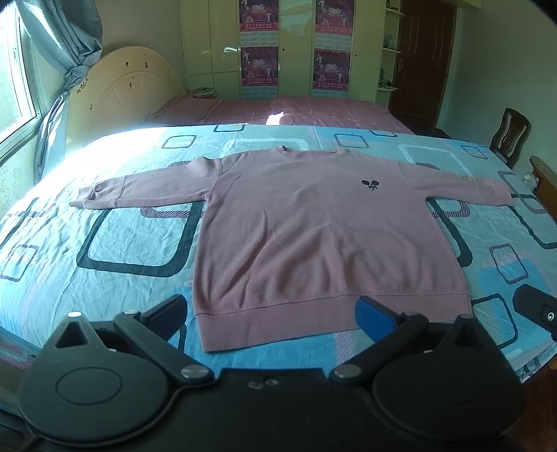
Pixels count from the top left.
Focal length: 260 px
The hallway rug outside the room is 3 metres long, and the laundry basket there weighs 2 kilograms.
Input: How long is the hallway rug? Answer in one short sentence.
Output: The hallway rug is 3 metres long.
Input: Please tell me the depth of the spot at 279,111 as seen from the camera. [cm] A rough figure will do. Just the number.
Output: 174
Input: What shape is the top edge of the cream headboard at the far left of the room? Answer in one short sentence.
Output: Its top edge is a rounded arch.
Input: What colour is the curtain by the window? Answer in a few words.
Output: Greyish blue
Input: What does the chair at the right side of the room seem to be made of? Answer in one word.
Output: Wood
